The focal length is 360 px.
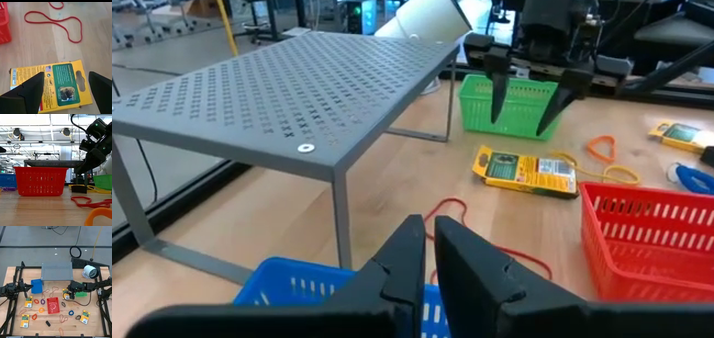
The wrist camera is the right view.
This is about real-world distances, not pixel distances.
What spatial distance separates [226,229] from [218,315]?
35.3cm

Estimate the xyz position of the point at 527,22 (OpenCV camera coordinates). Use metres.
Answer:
(0.119, -0.153, 0.372)

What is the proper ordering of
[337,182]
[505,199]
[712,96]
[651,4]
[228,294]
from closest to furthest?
[337,182] < [228,294] < [505,199] < [712,96] < [651,4]

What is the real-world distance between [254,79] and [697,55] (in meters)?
0.69

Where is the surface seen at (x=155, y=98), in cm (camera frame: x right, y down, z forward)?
(-20.3, -5.6, 26.8)

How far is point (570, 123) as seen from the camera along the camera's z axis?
57.4 centimetres

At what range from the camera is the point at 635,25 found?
0.90m

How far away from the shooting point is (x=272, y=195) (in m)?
0.39

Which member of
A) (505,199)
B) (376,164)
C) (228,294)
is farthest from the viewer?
(376,164)

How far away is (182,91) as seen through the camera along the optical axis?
283mm

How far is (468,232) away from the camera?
0.299 feet

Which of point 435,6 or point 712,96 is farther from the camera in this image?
point 712,96

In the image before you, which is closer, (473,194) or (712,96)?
(473,194)

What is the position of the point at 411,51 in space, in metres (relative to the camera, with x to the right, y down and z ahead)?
(-0.002, -0.136, 0.407)

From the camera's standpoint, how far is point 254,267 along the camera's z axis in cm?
30.2

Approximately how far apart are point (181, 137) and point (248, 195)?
0.583 feet

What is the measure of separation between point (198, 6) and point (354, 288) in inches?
218.93

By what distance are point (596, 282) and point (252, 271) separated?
28.2cm

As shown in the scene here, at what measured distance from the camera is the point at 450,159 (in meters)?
0.47

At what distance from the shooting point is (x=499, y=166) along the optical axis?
0.44 metres

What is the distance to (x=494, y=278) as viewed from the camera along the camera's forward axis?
0.222ft

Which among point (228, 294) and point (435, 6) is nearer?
point (228, 294)

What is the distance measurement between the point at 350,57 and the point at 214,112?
0.17m
